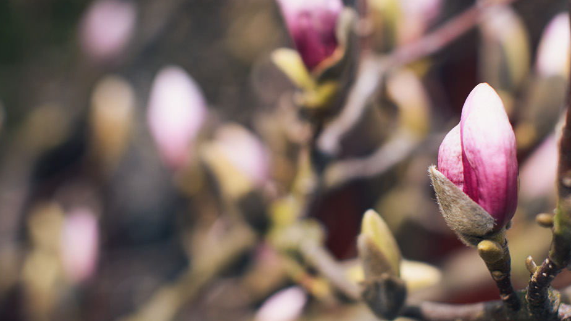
| the hairy bud sheath near (x=478, y=169) range from camera (centimeters) | 24 |
| camera-to-point (x=545, y=287) distance (centimeters) | 23 |
| distance from camera to point (x=491, y=110) (centimeters) | 23 |
